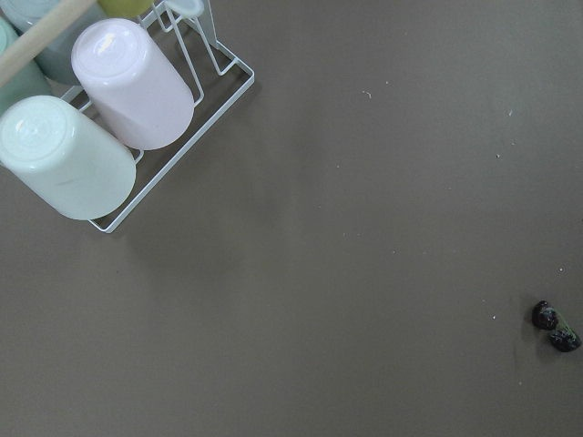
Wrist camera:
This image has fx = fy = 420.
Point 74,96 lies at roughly 44.5cm from the camera.
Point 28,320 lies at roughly 40.4cm from the camera.
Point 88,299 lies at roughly 41.2cm from the camera.
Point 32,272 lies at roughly 41.2cm from the camera.
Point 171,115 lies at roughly 34.0cm from the camera.
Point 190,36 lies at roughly 47.1cm from the camera.
